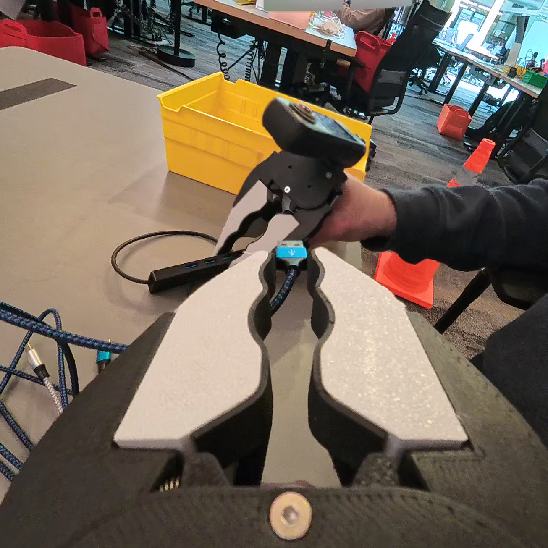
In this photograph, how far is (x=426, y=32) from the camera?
6.850 feet

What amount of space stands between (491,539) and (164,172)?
535 mm

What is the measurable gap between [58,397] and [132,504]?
0.24 metres

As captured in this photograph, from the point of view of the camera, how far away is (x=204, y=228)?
1.416ft

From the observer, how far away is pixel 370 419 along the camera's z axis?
64 millimetres

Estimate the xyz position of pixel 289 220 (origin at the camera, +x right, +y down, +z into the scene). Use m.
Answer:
(0.016, -0.052, 0.331)

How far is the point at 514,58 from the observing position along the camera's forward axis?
12.484 feet

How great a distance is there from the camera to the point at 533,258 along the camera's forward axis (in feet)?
1.24

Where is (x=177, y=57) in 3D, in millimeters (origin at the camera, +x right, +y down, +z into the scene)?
(-928, -2107, 3407)

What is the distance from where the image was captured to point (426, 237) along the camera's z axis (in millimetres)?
363

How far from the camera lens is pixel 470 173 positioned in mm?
1271

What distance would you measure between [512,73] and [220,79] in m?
4.61

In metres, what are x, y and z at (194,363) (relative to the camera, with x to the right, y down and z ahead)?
(-0.018, 0.021, 0.079)

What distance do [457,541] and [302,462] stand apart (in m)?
0.23

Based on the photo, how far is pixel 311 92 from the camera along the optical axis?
2830 mm

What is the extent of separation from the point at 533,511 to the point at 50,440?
8.4 centimetres

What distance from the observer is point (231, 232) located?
1.160 ft

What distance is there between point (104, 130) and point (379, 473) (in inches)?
25.18
